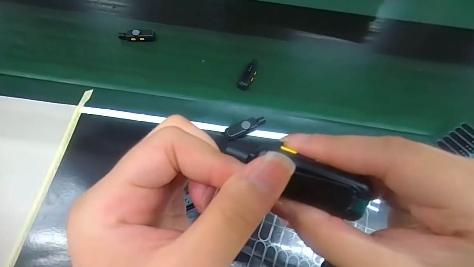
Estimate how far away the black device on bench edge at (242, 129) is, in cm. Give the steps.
Edge pixels: (225, 135), (265, 119)
Real span ~ 5.9 cm
Apparent span = sqrt((265 - 225)**2 + (135 - 119)**2) = 43 px
Focal length ~ 260 px
Distance = focal length * real span / apparent span = 260 * 5.9 / 43 = 35.7 cm
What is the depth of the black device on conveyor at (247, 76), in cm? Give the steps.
Edge pixels: (257, 60), (240, 89)
Real span ~ 5.1 cm
Apparent span = sqrt((257 - 240)**2 + (89 - 60)**2) = 34 px
Distance = focal length * real span / apparent span = 260 * 5.1 / 34 = 39.0 cm
